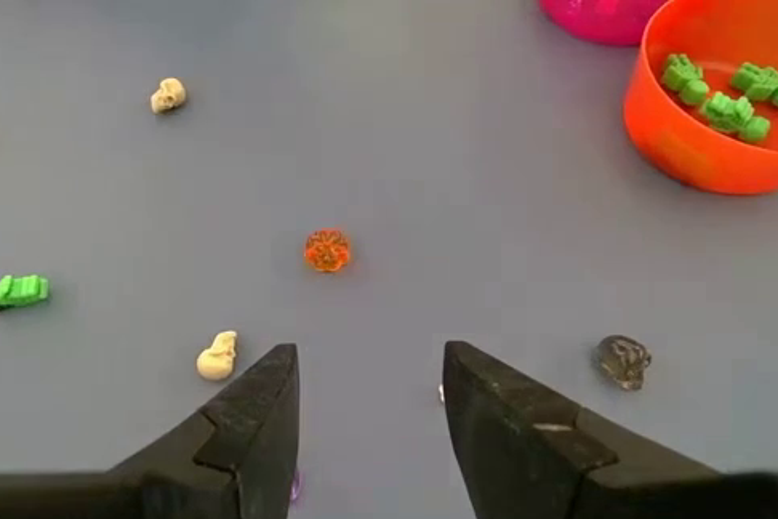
**Question:** How much should the hand move in the plane at right angles to the fingers to point right at the orange bowl seen at [767, 32], in millimetres? Roughly is fine. Spell it out.
**Answer:** right by two hundred thirty-eight millimetres, then up by eighty-six millimetres

**Question:** Would moving the gripper 490 millimetres in its pointing direction leave it still before the orange bowl seen at [767, 32]? (Y/N)
**Answer:** N

